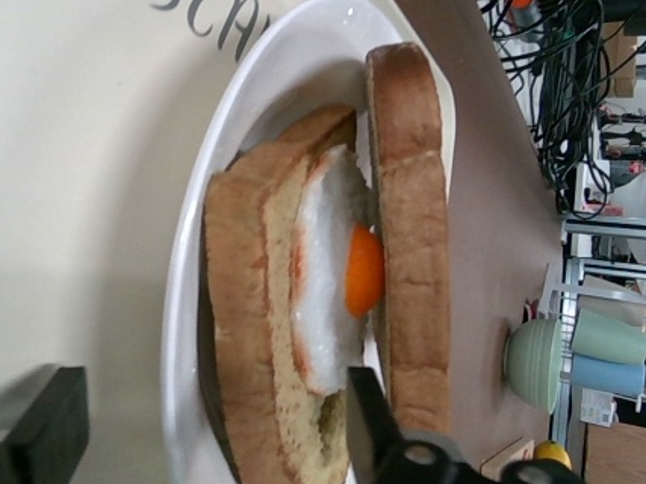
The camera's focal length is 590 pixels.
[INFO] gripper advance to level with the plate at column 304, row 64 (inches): 2.3
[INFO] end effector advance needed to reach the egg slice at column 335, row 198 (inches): 1.5
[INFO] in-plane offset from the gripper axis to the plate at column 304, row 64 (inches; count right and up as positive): [1.2, 3.8]
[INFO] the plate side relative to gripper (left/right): right
